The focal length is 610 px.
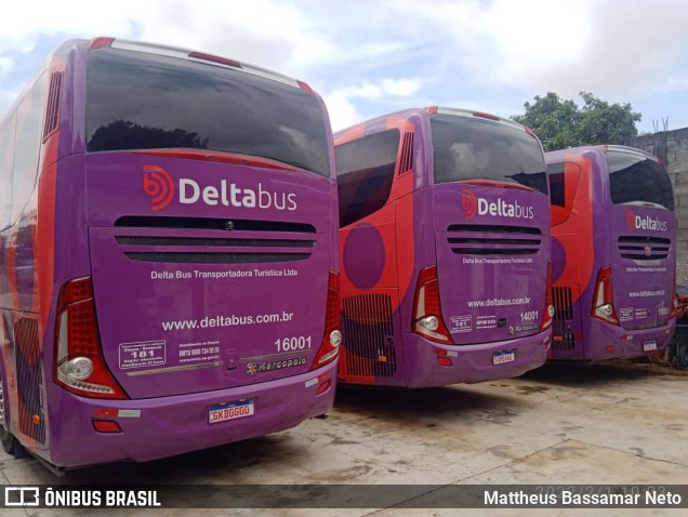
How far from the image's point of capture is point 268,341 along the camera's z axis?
4647mm

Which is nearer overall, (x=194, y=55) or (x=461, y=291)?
(x=194, y=55)

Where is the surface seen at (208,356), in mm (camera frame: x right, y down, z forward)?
(-962, 694, 4287)

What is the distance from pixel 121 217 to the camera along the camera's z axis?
13.0 ft

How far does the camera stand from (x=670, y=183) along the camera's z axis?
959cm

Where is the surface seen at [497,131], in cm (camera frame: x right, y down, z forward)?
(178, -148, 705)

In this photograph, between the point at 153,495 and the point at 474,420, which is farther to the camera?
the point at 474,420

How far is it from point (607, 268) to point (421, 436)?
404cm

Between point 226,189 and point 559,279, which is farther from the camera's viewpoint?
point 559,279

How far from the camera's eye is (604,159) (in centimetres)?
852

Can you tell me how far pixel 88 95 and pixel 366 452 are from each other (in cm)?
375

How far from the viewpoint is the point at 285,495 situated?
14.8 feet

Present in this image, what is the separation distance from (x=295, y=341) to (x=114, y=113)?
7.05 ft

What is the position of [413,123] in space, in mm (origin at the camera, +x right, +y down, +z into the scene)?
(747, -1442, 6487)

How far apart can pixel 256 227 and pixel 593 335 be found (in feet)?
18.7

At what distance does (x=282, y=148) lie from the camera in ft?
15.9

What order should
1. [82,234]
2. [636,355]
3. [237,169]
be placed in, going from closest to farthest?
[82,234], [237,169], [636,355]

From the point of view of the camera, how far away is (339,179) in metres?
7.65

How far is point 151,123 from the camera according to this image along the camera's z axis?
13.7 feet

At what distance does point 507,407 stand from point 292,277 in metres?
3.79

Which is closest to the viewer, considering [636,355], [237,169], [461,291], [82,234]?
[82,234]

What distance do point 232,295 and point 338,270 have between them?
1.13 m

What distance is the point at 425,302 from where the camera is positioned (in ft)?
20.7
